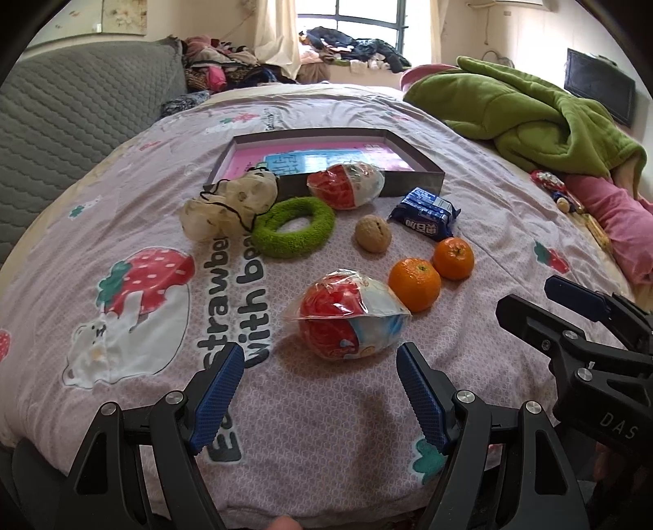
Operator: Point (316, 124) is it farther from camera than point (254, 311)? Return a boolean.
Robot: True
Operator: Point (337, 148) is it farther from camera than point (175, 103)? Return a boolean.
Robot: False
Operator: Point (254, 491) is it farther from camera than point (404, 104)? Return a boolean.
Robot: False
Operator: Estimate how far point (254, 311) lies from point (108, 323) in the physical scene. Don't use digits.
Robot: Fourteen centimetres
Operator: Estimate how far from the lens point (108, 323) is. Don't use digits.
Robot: Sixteen centimetres
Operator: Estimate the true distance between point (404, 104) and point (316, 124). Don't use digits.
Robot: Thirty-nine centimetres
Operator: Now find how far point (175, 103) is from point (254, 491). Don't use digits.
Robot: One hundred fifty-five centimetres
